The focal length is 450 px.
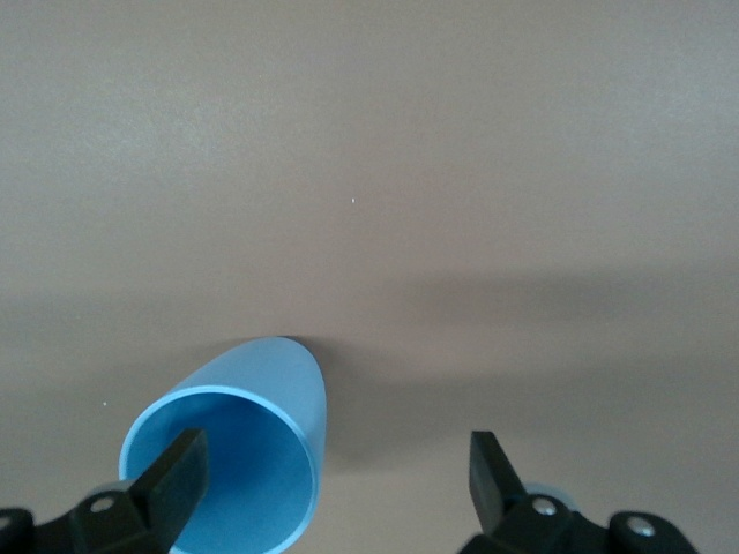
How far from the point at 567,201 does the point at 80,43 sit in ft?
0.934

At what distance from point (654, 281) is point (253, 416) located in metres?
0.248

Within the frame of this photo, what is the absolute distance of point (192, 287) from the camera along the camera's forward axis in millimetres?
265

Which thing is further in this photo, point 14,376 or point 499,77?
point 14,376

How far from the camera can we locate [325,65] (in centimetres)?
24.3

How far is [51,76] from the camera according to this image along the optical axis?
246mm

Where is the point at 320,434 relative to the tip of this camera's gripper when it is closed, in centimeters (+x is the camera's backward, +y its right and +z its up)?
(-3.2, -1.2, -0.9)

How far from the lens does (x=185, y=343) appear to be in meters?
0.271

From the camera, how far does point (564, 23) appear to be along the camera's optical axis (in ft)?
0.781

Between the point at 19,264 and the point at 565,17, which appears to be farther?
the point at 19,264

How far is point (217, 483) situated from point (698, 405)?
281 mm

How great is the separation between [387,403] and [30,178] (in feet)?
0.812

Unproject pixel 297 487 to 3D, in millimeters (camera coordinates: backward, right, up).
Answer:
(-198, -33, -93)

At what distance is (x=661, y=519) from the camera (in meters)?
0.095

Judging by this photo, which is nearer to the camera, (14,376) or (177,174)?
(177,174)

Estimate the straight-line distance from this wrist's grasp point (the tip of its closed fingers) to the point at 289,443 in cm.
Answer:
8.9

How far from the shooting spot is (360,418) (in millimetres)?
277

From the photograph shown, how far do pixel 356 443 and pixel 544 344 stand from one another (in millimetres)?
131

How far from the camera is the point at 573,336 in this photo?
0.266 meters

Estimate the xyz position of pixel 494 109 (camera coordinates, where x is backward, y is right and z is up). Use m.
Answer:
(-0.246, 0.068, 0.094)

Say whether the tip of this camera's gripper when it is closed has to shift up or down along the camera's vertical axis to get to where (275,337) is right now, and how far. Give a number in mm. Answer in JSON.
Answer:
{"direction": "up", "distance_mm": 25}

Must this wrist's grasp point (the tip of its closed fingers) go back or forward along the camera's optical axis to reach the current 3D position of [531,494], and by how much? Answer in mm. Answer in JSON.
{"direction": "back", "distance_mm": 54}

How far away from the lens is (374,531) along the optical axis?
0.290 m

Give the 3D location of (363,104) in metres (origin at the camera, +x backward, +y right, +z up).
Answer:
(-0.246, -0.005, 0.096)

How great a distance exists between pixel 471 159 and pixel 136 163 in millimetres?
190
